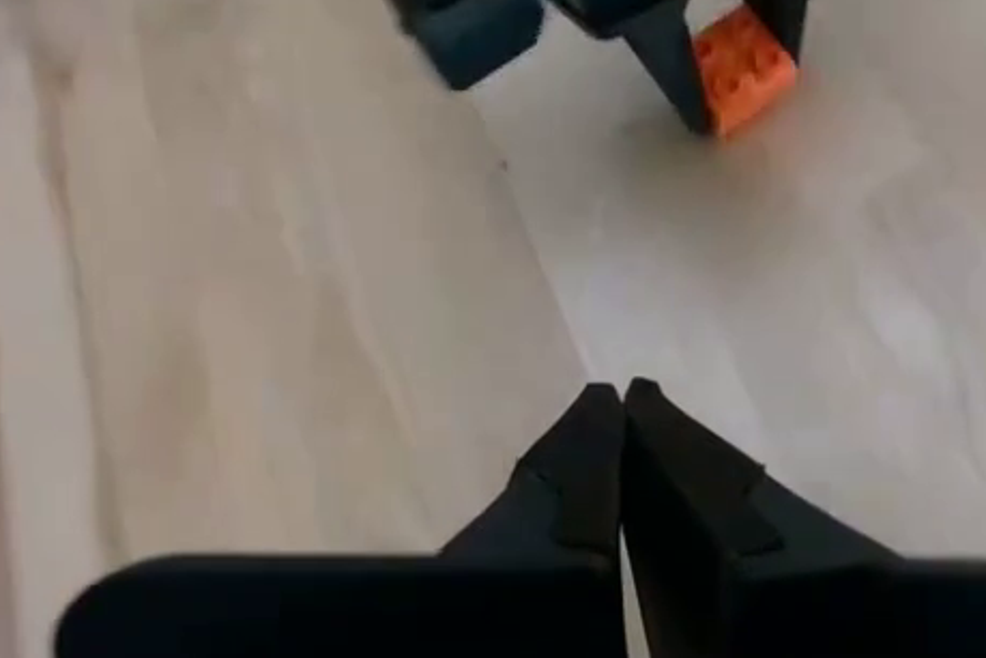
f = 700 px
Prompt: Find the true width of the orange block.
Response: 29 mm

